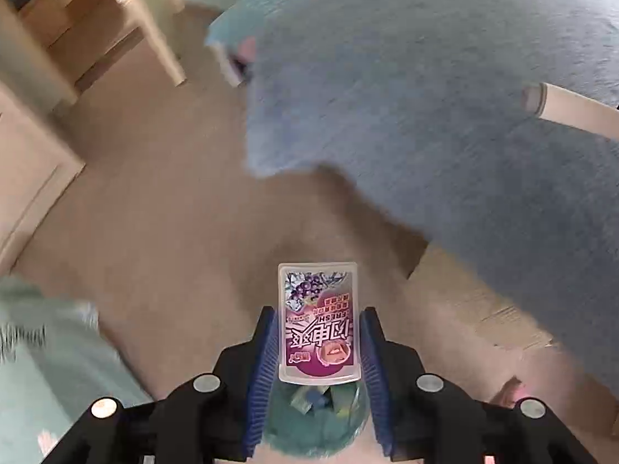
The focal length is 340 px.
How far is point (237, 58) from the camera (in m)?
0.874
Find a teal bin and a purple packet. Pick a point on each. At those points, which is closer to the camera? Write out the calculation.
Teal bin: pixel (317, 420), depth ≈ 72.3 cm
Purple packet: pixel (318, 323), depth ≈ 11.4 cm
Compare the depths: 11.4 < 72.3
Closer to the camera: purple packet
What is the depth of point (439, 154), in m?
0.239
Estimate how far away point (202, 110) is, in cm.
121.2
